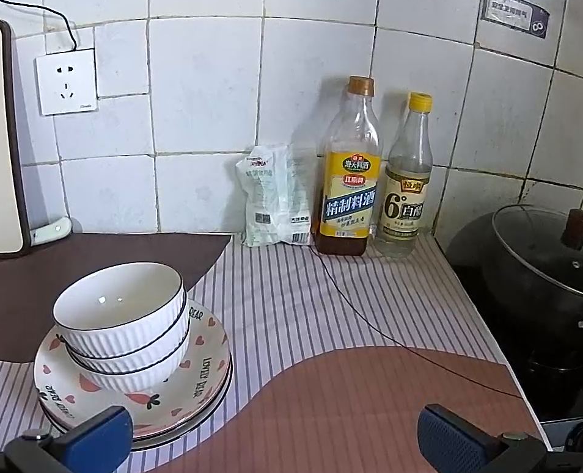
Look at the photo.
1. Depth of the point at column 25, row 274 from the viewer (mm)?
566 mm
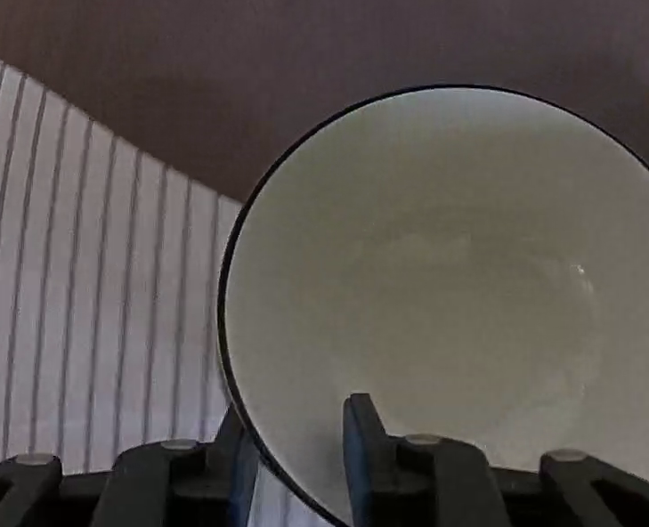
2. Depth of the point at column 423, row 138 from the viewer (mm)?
157 mm
